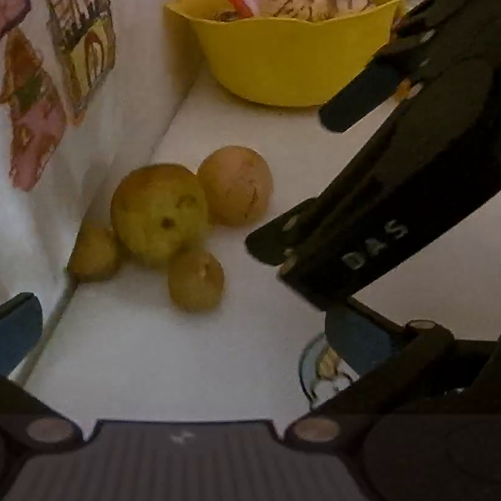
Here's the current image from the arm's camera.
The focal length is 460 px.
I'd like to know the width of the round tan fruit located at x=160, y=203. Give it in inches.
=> It measures about 1.9 in.
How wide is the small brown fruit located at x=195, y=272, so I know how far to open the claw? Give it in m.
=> 0.026 m or so.
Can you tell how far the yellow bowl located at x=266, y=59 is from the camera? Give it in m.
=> I'd estimate 0.339 m.
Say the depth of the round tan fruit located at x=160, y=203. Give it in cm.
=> Somewhere near 21.7 cm.
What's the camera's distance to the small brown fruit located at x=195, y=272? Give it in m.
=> Roughly 0.206 m from the viewpoint.
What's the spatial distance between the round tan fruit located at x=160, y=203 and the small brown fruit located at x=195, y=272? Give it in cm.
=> About 3.7 cm apart.
